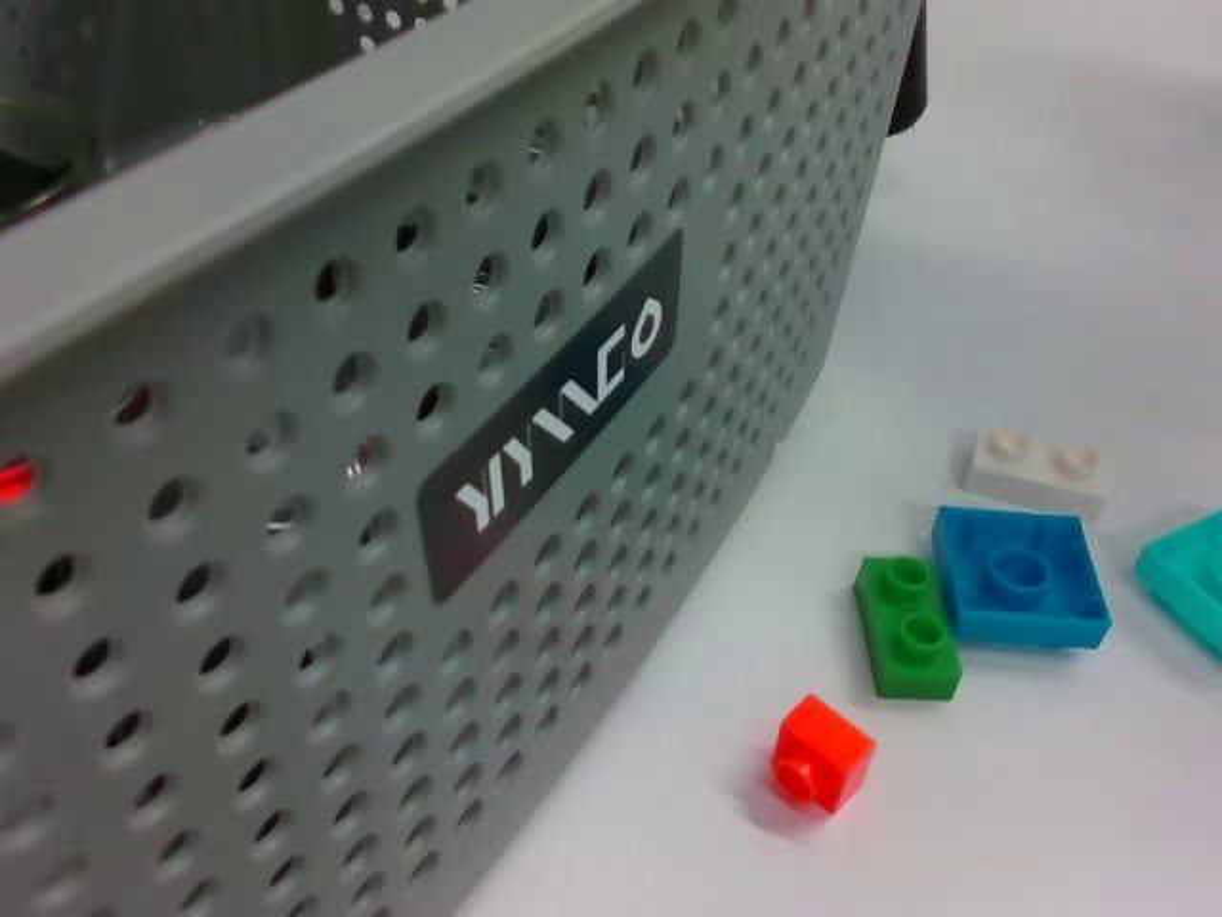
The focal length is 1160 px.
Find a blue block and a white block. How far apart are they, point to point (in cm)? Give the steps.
Blue block: at (1016, 572), depth ≈ 26.0 cm
White block: at (1020, 469), depth ≈ 28.2 cm
Gap across the image ≈ 2.5 cm
Depth gap = 28.2 - 26.0 = 2.2 cm
Straight-line distance = sqrt(gap across the image^2 + depth gap^2) = sqrt(2.5^2 + 2.2^2) = 3.3 cm
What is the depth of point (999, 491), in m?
0.285
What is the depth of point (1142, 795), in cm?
22.9
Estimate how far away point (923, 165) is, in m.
0.401
